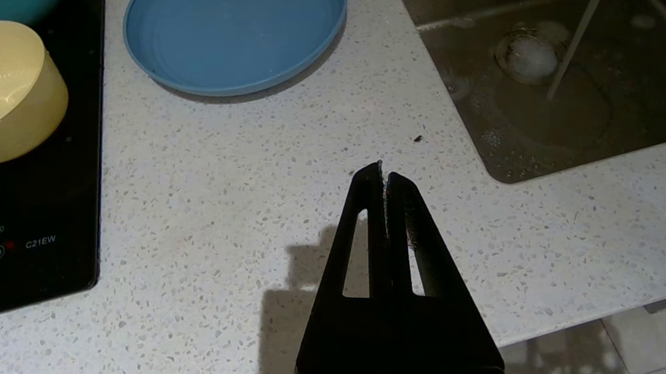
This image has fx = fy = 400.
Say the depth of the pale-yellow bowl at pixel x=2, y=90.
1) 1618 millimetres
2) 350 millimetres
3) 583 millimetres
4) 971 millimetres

2)

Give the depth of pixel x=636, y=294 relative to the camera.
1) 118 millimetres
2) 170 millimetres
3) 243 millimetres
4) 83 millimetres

3)

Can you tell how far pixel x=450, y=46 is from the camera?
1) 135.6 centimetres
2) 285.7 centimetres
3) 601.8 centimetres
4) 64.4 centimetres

4)

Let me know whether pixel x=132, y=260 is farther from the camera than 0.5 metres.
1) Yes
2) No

2)

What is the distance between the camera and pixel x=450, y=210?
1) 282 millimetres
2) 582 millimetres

1)

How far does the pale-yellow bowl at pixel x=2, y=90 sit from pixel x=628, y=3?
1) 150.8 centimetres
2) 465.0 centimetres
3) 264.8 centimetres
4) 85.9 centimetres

4)

